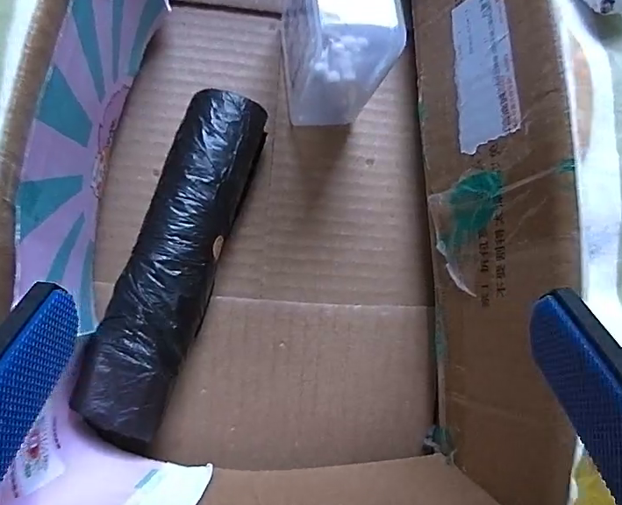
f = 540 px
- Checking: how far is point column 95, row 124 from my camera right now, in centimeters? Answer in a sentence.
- Looking through the camera, point column 95, row 124 is about 19cm away.
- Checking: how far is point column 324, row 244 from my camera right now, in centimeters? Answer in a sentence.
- Looking through the camera, point column 324, row 244 is about 24cm away.
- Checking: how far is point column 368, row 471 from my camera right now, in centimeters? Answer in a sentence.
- Looking through the camera, point column 368, row 471 is about 21cm away.
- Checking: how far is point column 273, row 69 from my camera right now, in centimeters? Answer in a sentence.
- Looking through the camera, point column 273, row 69 is about 24cm away.
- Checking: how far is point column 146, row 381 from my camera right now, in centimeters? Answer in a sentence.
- Looking through the camera, point column 146, row 381 is about 19cm away.
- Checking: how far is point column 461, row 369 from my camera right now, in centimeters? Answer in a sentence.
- Looking through the camera, point column 461, row 369 is about 21cm away.
